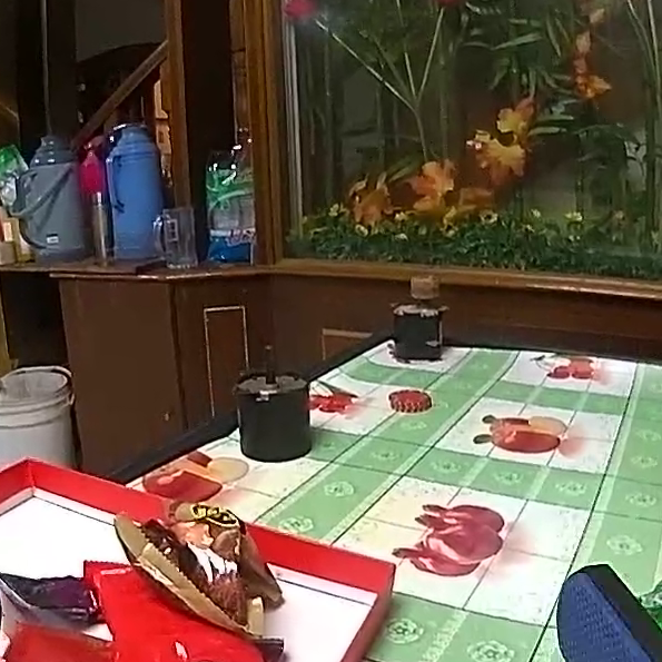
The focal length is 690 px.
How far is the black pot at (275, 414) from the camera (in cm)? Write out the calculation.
Actual span ≈ 5.7 cm
Edges: (237, 416), (309, 409)
Span in the image = √((309 - 237)² + (416 - 409)²) = 72 px
Depth = focal length · actual span / span in the image = 690 · 5.7 / 72 = 54.6 cm
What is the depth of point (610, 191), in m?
1.314
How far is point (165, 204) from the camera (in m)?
1.797
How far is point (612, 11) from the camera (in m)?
1.169
